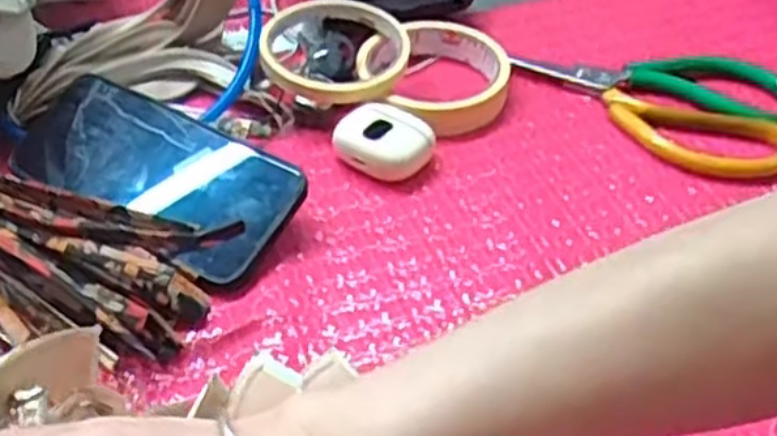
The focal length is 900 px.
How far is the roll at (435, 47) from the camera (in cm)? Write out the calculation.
Edges: (357, 73), (511, 73)
Physical size ≈ 9.2 cm
Size in the image = 511 − 357 = 154 px
Distance = focal length × physical size / size in the image = 900 × 9.2 / 154 = 53.8 cm
